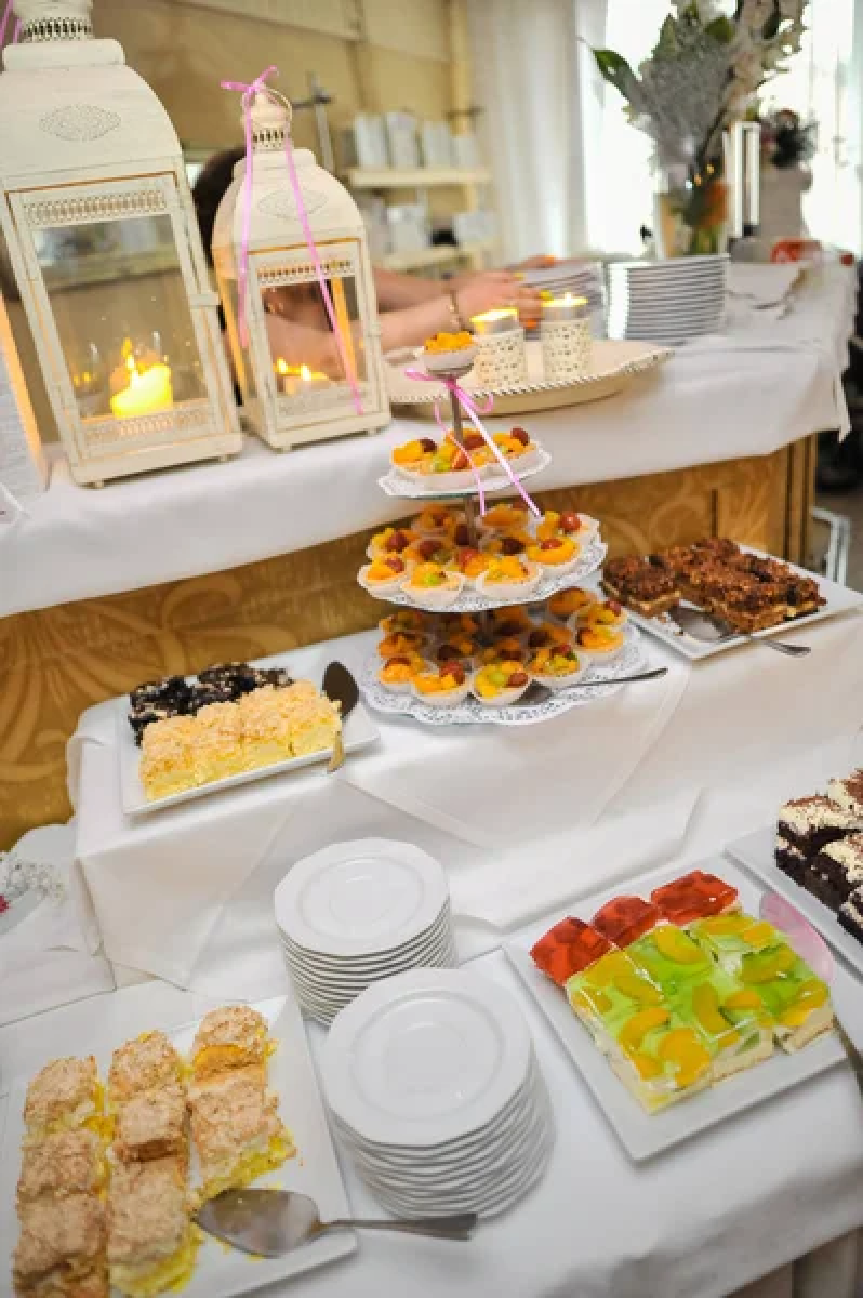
width across the white plate @ (699, 1104)	0.26 meters
the white lantern @ (290, 297) width across	0.16 meters
greater longest dimension the metal serving spoon @ (303, 1221) vs the tiered dessert stand @ (485, 606)	The tiered dessert stand
the tiered dessert stand @ (485, 606) width estimate	0.27 meters
depth order the white plate @ (699, 1104) vs the pink ribbon @ (303, 223) - farther	The pink ribbon
